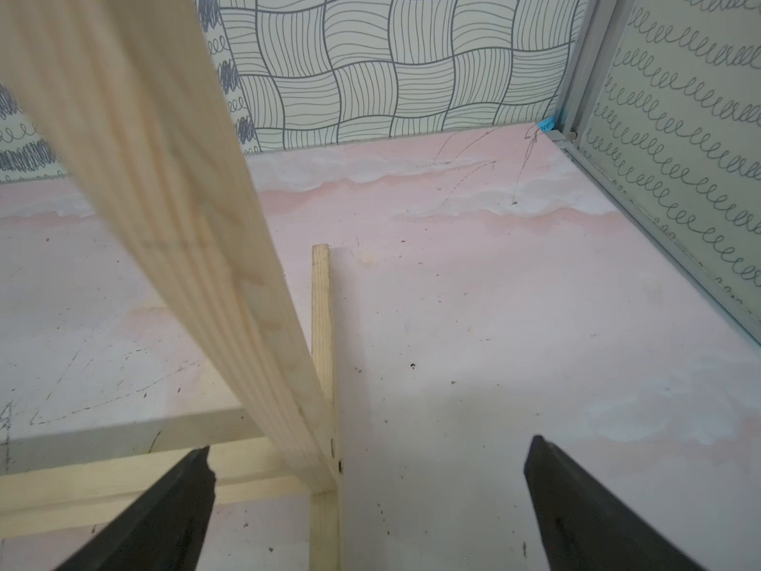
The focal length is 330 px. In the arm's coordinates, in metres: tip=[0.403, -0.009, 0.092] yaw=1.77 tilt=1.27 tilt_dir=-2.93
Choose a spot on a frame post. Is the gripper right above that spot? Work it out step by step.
Frame post: pixel (131, 167)
Going straight down, the gripper lands at: (378, 526)
Offset right in the picture ≈ -0.023 m
Offset up in the picture ≈ 0.002 m
Picture right, in the arm's axes = (cos(yaw), sin(yaw)) = (cos(1.77), sin(1.77)) = (-0.198, 0.980)
Picture up, in the arm's axes = (-sin(yaw), cos(yaw)) = (-0.980, -0.198)
Move = offset right × picture right + offset up × picture up = -0.023 × (-0.198, 0.980) + 0.002 × (-0.980, -0.198) = (0.003, -0.023) m
Goal = tip + move = (0.403, -0.009) + (0.003, -0.023) = (0.406, -0.032) m
Distance to move = √(0.003² + (-0.023)²) = 0.023 m
Lined up (within 0.02 m)? 0.023 ≥ 0.02, so no
